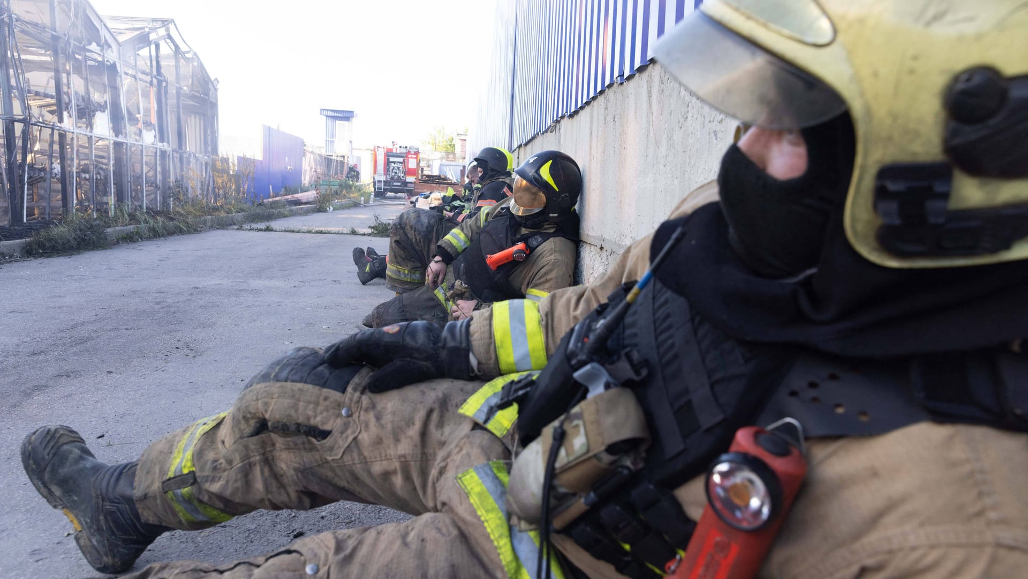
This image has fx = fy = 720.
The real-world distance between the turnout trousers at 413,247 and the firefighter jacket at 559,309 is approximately 2.13 meters.
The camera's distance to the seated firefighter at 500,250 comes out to 2.55 meters.
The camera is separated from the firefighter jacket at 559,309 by 1.30 meters.
